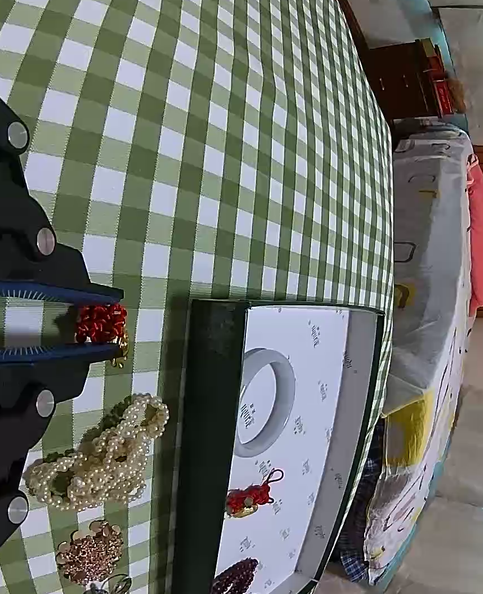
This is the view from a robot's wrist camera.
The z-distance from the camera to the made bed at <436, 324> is 57.8 cm.
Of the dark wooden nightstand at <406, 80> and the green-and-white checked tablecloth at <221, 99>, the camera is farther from the dark wooden nightstand.
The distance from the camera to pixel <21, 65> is 8.8 cm.
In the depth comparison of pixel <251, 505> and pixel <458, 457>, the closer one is pixel <251, 505>.
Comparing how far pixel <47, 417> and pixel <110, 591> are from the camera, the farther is pixel <110, 591>.
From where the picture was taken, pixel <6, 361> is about 6.0 cm away.
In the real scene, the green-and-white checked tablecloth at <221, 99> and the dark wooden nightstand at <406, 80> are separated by 194.4 cm, point to point.
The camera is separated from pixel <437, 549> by 111.6 cm.
